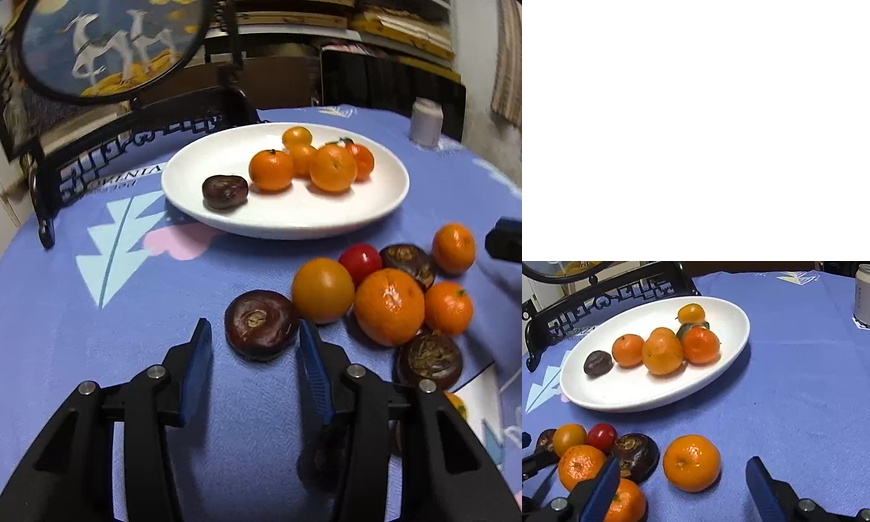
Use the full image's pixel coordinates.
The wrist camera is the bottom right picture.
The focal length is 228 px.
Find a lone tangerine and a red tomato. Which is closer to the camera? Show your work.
Lone tangerine: pixel (692, 462), depth: about 14.3 cm
Red tomato: pixel (602, 435), depth: about 19.1 cm
Depths: 14.3 < 19.1
Answer: lone tangerine
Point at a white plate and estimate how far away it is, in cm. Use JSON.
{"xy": [734, 320], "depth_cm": 27.8}
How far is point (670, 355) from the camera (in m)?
0.231
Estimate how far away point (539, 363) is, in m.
0.414
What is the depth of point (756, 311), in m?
0.338
